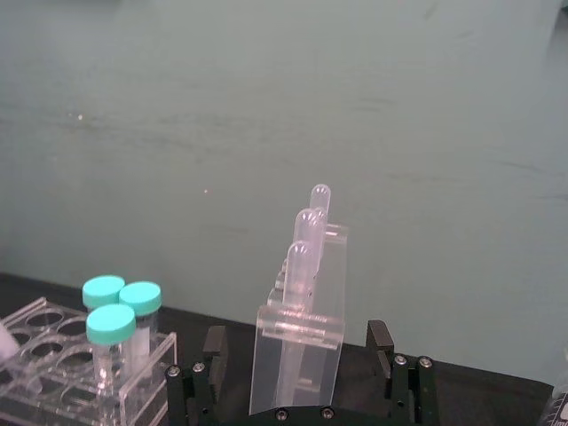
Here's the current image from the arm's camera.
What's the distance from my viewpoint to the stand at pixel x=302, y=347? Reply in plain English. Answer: 18.7 centimetres.
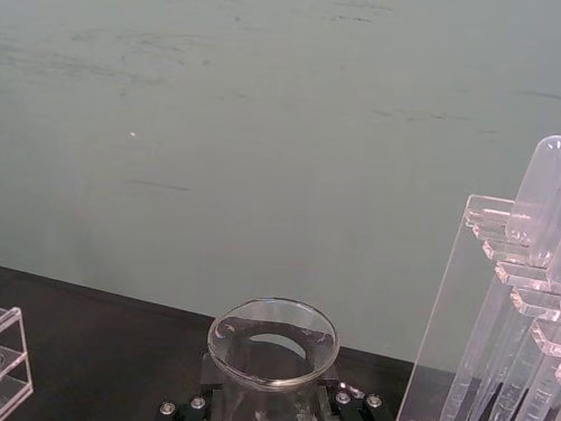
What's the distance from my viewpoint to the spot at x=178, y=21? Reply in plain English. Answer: 66.9 centimetres.
